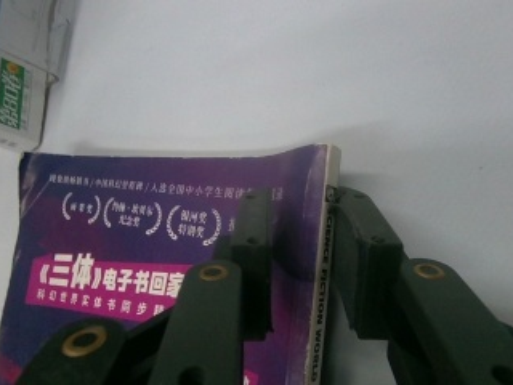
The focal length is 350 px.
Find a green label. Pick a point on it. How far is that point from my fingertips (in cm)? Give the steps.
Where the fingertips would meet: pixel (298, 213), depth ~ 11.2 cm
Green label: pixel (12, 72), depth ~ 22.6 cm
Forward = object depth - fingertip depth = 22.6 - 11.2 = 11.4 cm
Right of the fingertips ~ -17.8 cm
Down from the fingertips ~ -8.5 cm
Straight-line distance = sqrt(forward**2 + right**2 + down**2) = sqrt(11.4**2 + (-17.8)**2 + (-8.5)**2) = 22.8 cm
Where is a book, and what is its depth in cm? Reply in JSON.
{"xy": [127, 217], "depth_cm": 15.1}
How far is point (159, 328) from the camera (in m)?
0.066
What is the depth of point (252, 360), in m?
0.092
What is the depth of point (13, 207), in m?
0.239
